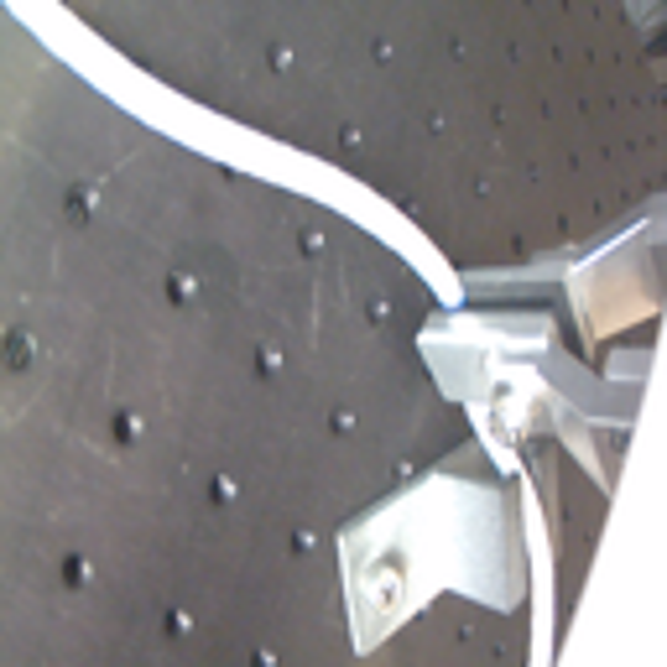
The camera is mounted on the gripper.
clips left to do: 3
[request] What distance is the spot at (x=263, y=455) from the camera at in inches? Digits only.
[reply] 4.9
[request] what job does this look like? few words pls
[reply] Routing a cable through a clip
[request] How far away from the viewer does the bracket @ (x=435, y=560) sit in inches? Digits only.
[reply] 6.1
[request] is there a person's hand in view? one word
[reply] No
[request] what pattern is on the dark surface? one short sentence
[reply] It has a regular grid of small round holes.
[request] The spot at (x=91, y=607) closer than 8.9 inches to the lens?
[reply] Yes.
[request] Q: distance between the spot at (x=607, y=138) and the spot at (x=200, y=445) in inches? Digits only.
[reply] 8.4
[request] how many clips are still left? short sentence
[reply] There are 3 clips left to do.
